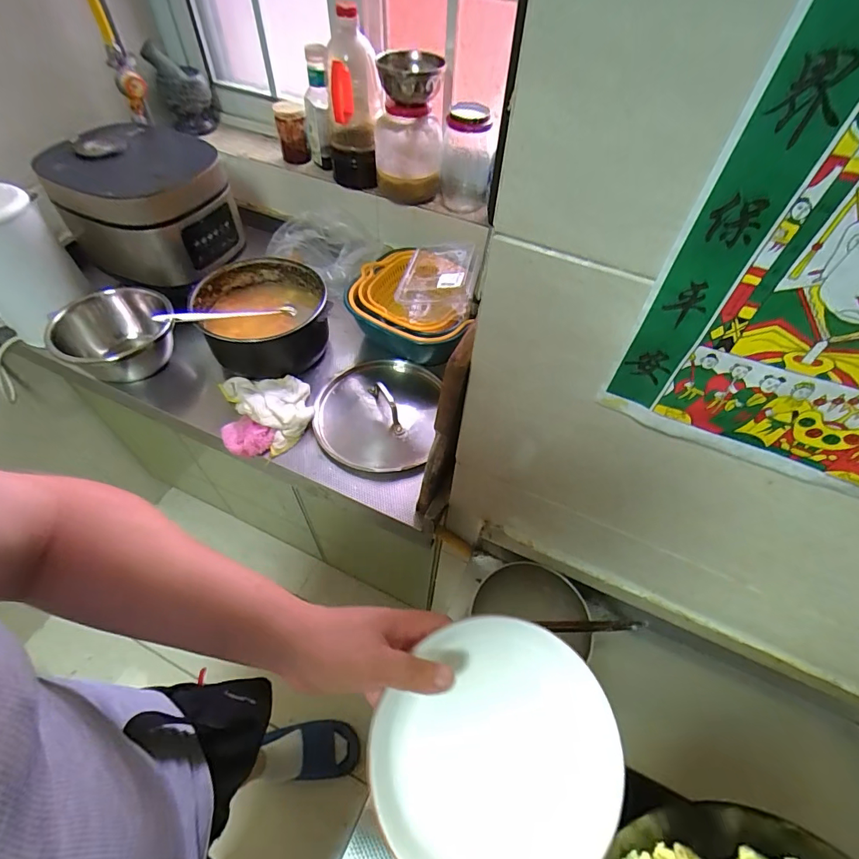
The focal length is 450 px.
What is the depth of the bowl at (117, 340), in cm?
80.9
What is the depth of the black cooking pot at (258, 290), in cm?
82.1
